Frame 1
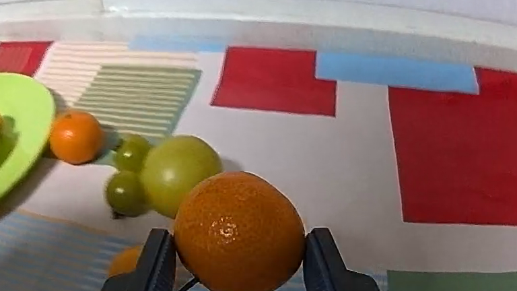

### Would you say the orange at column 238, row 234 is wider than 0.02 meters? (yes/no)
yes

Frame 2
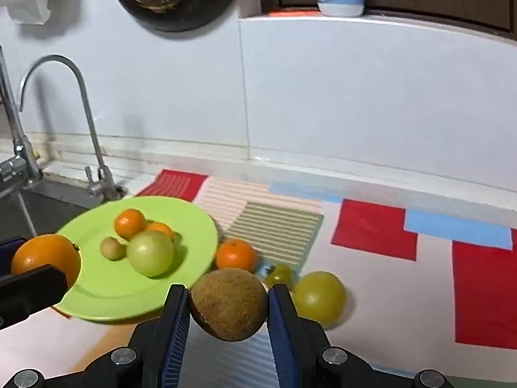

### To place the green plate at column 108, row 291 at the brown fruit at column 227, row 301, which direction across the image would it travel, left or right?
right

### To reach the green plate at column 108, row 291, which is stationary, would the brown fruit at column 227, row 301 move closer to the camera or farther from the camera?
farther

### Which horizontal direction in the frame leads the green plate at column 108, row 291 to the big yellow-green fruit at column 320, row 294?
right

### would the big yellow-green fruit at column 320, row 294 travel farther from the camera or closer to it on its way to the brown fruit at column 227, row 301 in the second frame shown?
closer

